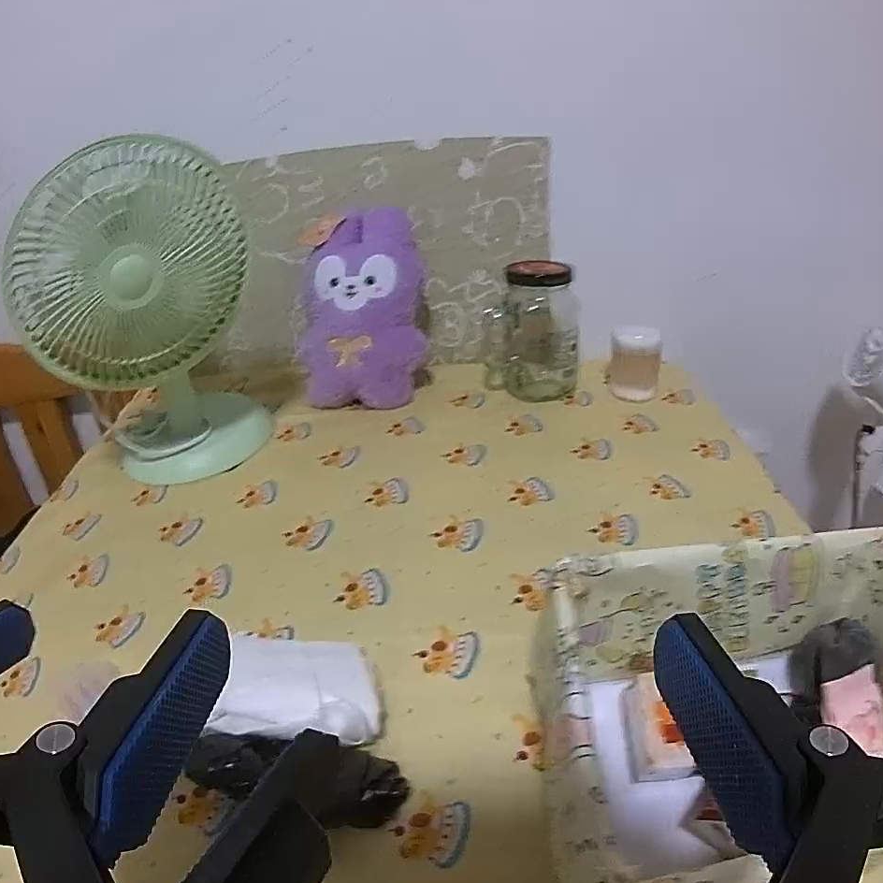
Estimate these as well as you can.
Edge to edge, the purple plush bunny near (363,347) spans 119 millimeters.
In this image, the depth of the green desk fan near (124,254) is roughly 365 millimeters.
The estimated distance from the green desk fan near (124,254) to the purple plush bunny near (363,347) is 274 millimeters.
